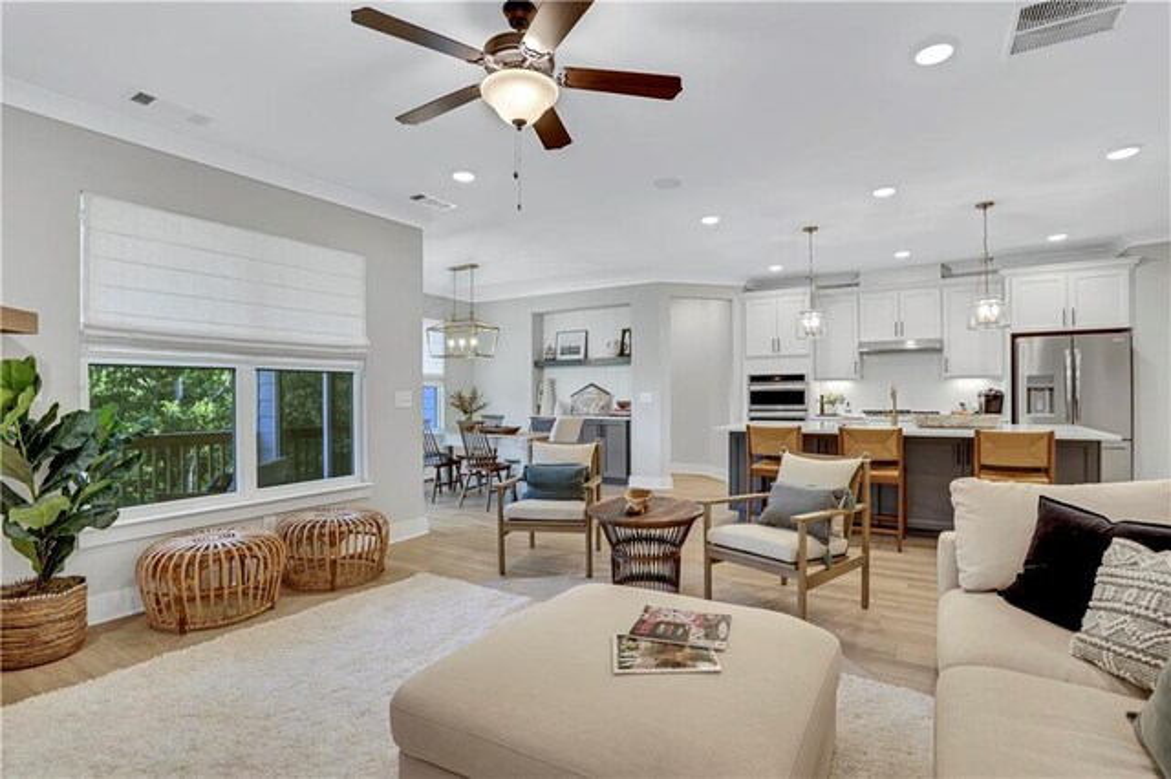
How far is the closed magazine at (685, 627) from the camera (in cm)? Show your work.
Edge pixels: (635, 620), (729, 633)
Physical size: about 31.0 cm
Size in the image = sqrt((729 - 635)^2 + (633 - 620)^2) = 95 px
Focal length: about 590 px
Depth = focal length * physical size / size in the image = 590 * 31.0 / 95 = 192.5 cm
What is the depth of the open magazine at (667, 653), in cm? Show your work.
Edge pixels: (612, 654), (718, 654)
Physical size: about 30.9 cm
Size in the image = 718 - 612 = 106 px
Depth = focal length * physical size / size in the image = 590 * 30.9 / 106 = 172.0 cm
